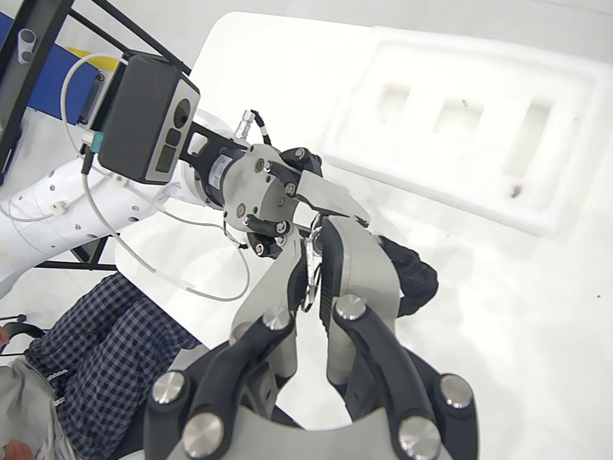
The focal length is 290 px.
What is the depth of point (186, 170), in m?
0.269
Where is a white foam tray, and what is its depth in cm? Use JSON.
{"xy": [484, 128], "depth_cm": 34.6}
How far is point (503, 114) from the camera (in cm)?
34.0
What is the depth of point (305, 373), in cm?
42.1
